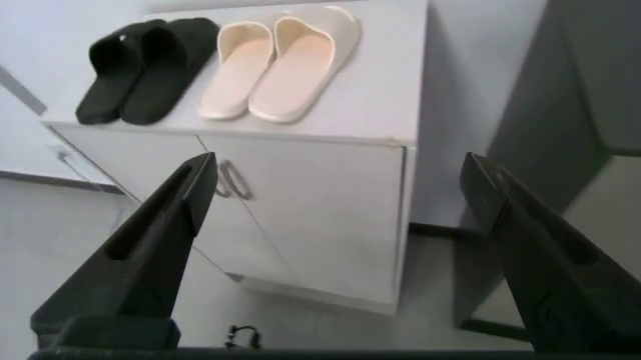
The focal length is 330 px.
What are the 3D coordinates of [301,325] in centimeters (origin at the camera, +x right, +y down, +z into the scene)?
(-4.5, 38.7, 85.9)

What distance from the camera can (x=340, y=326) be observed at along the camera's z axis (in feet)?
2.775

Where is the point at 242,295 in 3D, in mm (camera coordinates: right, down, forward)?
(-214, 328, 918)

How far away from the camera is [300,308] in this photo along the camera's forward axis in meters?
0.881

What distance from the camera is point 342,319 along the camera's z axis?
85.4cm

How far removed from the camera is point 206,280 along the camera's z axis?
37.45 inches

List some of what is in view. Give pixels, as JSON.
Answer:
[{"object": "handles", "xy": [231, 180]}]

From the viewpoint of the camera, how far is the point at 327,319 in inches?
33.80

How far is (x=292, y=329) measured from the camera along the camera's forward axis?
85.6cm

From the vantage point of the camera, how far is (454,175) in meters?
0.754

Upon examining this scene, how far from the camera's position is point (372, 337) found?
82.3 cm
